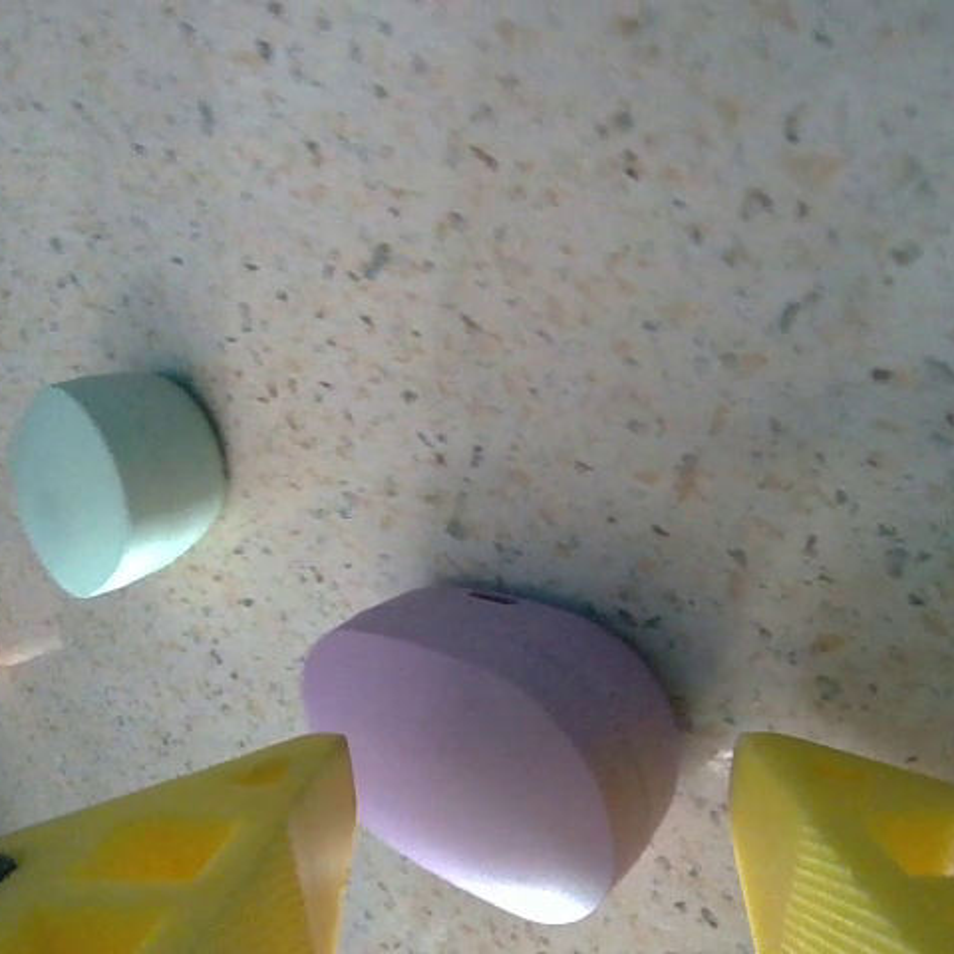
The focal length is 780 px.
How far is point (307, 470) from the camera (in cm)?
14.8
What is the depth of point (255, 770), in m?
0.080
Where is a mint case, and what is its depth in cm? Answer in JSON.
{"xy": [110, 477], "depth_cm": 14.5}
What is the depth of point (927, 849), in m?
0.071
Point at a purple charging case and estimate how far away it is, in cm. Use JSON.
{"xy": [487, 736], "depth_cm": 9.9}
